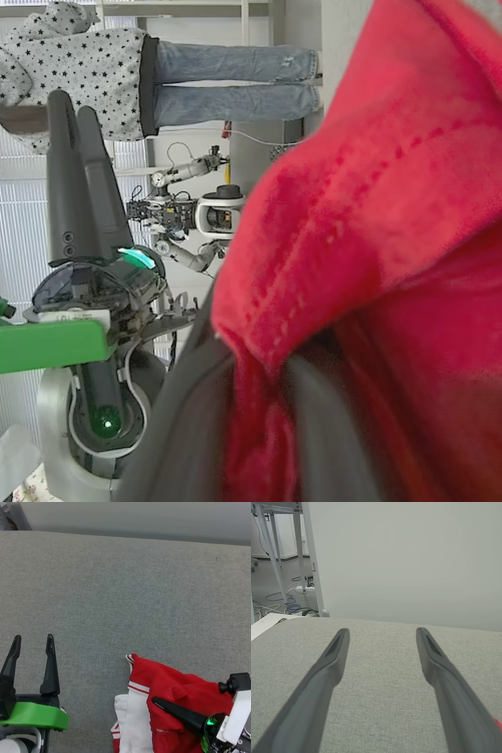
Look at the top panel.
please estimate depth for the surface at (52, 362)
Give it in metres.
0.222 m.
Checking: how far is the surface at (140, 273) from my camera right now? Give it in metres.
0.266 m.
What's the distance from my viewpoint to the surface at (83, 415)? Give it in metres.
0.252 m.
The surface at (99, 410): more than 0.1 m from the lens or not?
Yes.
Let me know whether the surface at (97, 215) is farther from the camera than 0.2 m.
Yes.
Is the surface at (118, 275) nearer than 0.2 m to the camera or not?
No.
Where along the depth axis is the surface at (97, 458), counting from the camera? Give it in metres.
0.262 m.
